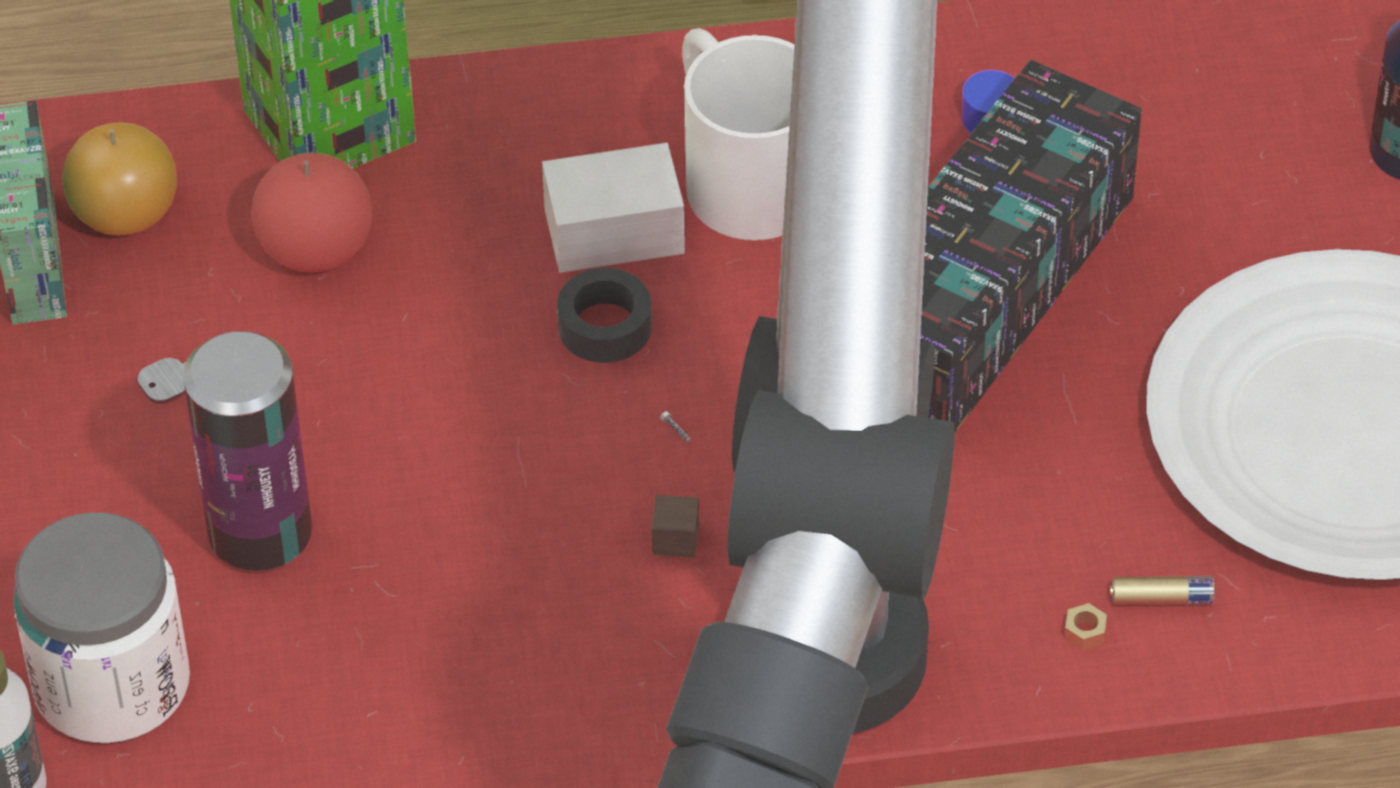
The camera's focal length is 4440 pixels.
How far is the block at [675, 526] from me, looking through this camera?
[A] 2.23 metres [B] 4.48 metres [C] 9.00 metres
Answer:
A
Distance of the mug at [737, 131] from camera < 4 metres?
[A] Yes [B] No
Answer:
A
What's the depth to the nut at [1087, 617]?
[A] 1.30 metres [B] 0.76 metres [C] 2.21 metres [D] 3.77 metres
Answer:
C
what depth is the surface at [850, 480] at
[A] 0.89 metres [B] 1.79 metres
Answer:
B
what is distance of the box at [1018, 223] to the camera
[A] 3.27 metres [B] 2.29 metres
Answer:
B
Between the block at [675, 526] and the mug at [737, 131], what's the distance?
[A] 0.14 metres [B] 0.03 metres [C] 0.07 metres [D] 0.28 metres
Answer:
D
